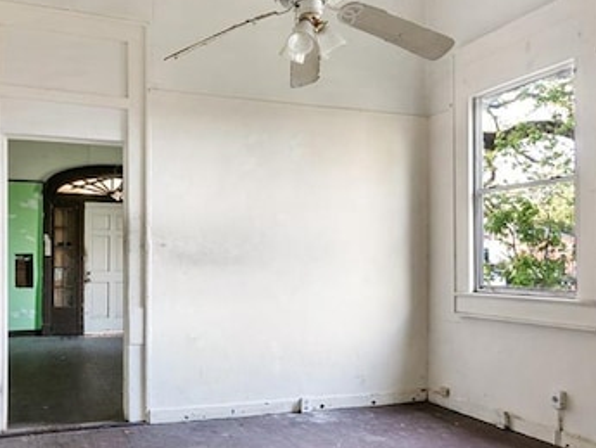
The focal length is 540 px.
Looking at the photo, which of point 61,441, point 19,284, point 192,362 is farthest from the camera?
point 19,284

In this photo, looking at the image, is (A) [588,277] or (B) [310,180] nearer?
(A) [588,277]

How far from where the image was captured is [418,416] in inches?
167

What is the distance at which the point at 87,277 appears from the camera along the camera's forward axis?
815cm

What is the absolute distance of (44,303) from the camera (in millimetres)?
7863

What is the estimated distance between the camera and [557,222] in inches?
149

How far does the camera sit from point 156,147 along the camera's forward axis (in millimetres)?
3829

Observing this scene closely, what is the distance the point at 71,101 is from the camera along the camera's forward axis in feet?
11.8

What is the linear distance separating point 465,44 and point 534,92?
745 millimetres

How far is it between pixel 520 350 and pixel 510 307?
0.99ft

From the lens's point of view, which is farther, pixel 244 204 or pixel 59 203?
pixel 59 203

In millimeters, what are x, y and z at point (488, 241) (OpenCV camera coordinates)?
(1406, 139, 4337)

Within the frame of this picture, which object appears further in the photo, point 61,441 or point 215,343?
point 215,343

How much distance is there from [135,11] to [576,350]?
3.68m

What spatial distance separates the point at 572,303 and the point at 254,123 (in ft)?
8.00

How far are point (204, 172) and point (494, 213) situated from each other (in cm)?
218

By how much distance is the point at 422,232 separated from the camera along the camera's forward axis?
4.82 m

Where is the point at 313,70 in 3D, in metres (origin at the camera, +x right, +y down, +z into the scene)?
(0.06, -0.77, 2.79)

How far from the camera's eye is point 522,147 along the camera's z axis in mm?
4069

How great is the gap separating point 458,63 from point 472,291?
178 centimetres

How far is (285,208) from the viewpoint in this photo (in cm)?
429

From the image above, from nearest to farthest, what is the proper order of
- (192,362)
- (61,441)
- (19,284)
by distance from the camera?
(61,441) → (192,362) → (19,284)

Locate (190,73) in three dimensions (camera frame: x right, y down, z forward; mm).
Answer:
(-803, -1108, 3974)
